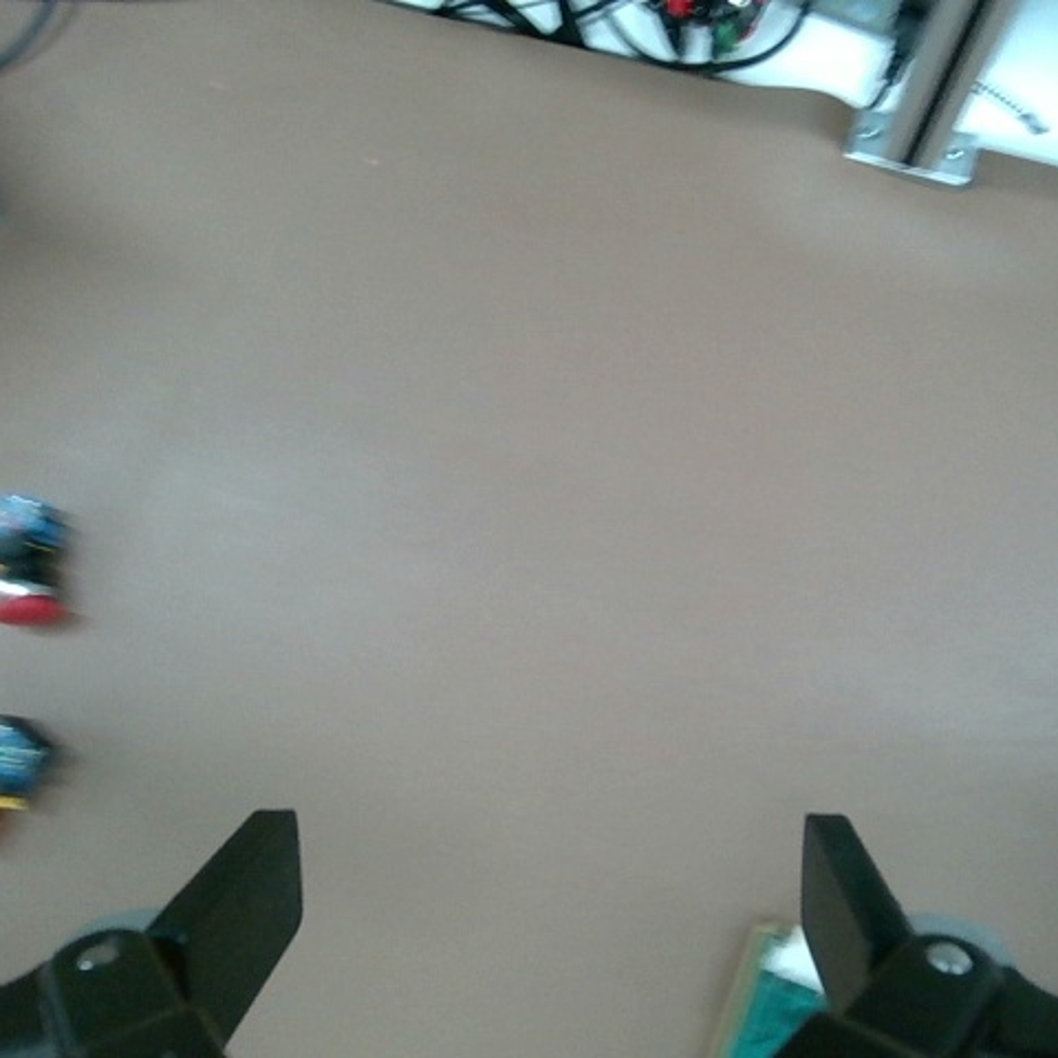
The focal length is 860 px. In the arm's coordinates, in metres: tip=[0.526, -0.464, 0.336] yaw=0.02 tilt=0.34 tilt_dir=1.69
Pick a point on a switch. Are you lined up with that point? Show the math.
Switch: at (772, 1003)
Where the gripper would land: (613, 790)
Error right in the image ≈ 0.081 m
Error up in the image ≈ -0.107 m
Image right, in the arm's axes = (cos(yaw), sin(yaw)) = (cos(0.02), sin(0.02)) = (1.000, 0.020)
Image up, in the arm's axes = (-sin(yaw), cos(yaw)) = (-0.020, 1.000)
Move = error right × image right + error up × image up = 0.081 × (1.000, 0.020) + (-0.107) × (-0.020, 1.000) = (0.083, -0.105) m
Target = tip + move = (0.526, -0.464) + (0.083, -0.105) = (0.609, -0.569) m
Distance to move = √(0.083² + (-0.105)²) = 0.134 m
Lined up (within 0.02 m)? 0.134 ≥ 0.02, so no
